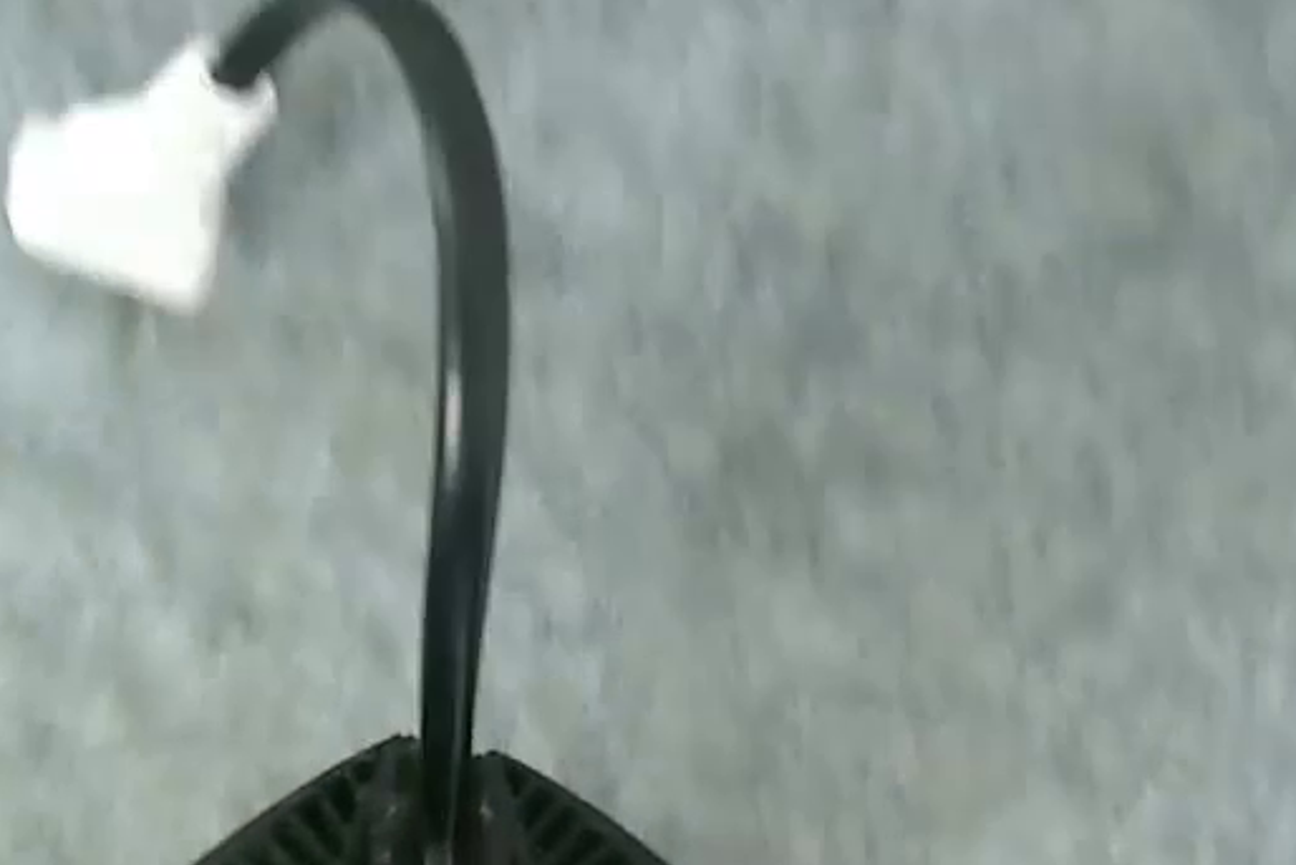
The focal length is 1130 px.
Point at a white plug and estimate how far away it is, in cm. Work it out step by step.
Pixel: (139, 192)
Endpoints: (87, 277), (171, 56)
Apparent size = √((171 - 87)² + (277 - 56)²) = 236 px
Actual size ≈ 3.1 cm
Distance from the camera = focal length · actual size / apparent size = 1130 · 3.1 / 236 = 14.8 cm
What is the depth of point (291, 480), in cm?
16.8
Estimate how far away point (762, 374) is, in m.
0.167
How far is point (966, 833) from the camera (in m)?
0.196
